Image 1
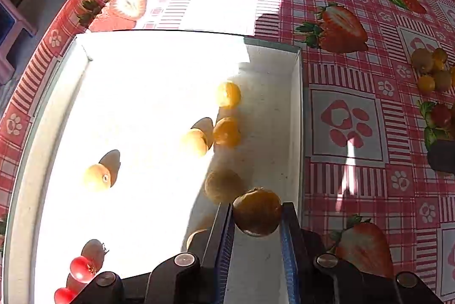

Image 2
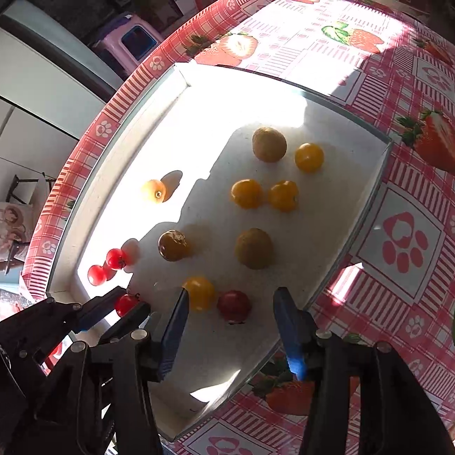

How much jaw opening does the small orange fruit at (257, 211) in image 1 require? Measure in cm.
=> 2.2 centimetres
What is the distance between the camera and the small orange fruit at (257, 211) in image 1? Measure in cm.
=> 11.5 centimetres
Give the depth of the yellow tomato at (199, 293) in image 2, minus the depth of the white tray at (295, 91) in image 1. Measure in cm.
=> -5.3 centimetres
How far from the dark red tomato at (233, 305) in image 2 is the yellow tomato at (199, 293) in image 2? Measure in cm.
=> 2.5 centimetres
